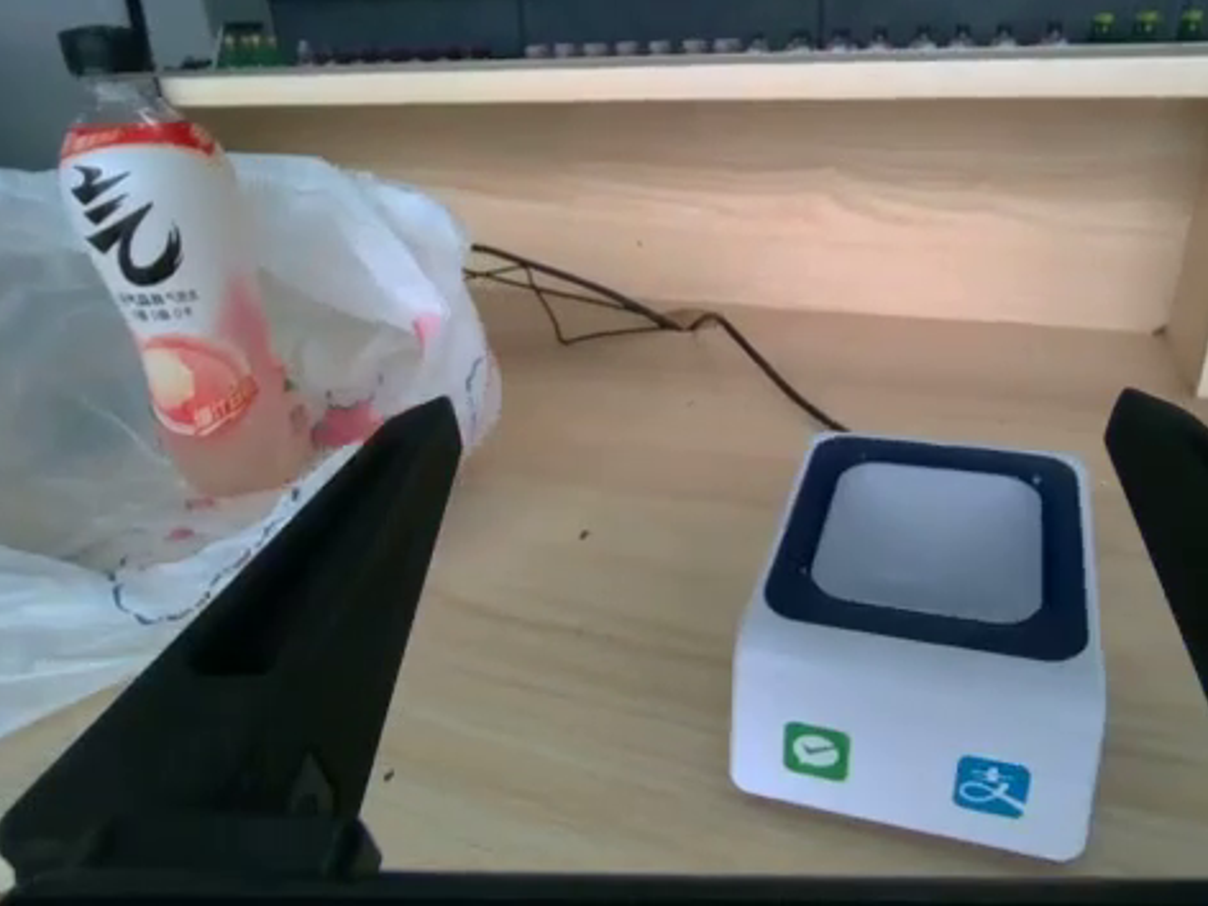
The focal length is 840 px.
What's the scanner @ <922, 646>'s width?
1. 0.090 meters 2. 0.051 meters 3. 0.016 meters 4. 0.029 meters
1
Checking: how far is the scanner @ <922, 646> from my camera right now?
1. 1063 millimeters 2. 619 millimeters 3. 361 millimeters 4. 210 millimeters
4
